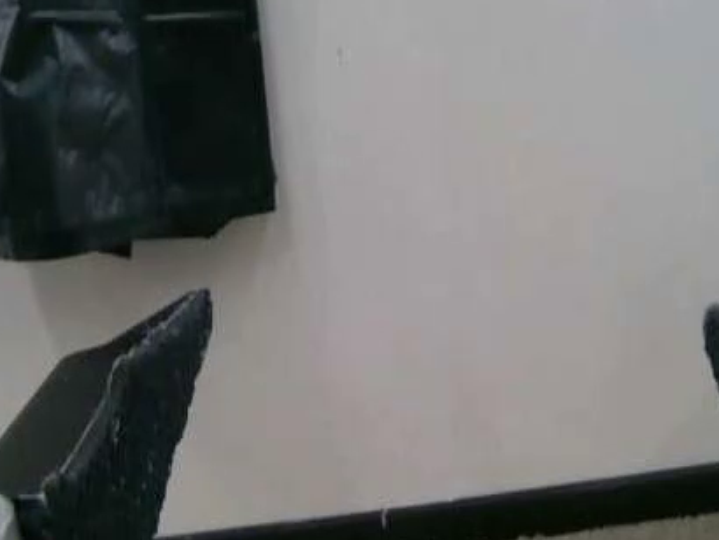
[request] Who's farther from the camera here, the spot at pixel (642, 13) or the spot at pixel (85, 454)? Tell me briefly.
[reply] The spot at pixel (642, 13).
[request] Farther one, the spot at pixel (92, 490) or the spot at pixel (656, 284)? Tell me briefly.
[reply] Probably the spot at pixel (656, 284).
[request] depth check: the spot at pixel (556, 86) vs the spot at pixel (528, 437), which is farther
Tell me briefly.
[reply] Looks like the spot at pixel (528, 437).
